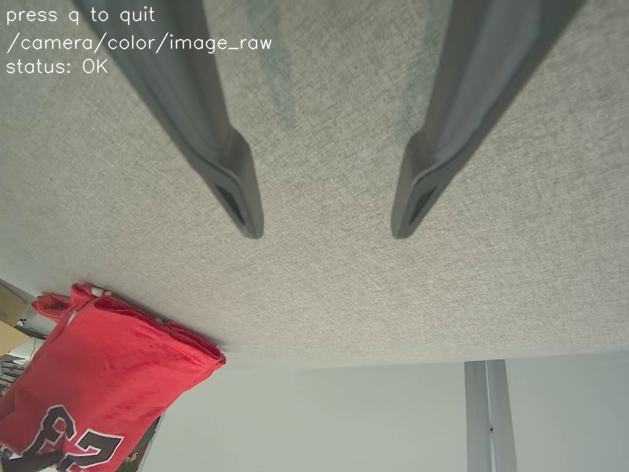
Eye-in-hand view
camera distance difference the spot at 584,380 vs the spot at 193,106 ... 0.37 m
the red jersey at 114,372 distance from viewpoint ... 0.35 m
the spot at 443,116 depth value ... 0.07 m
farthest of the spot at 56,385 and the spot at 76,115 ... The spot at 56,385
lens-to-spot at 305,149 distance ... 0.13 m
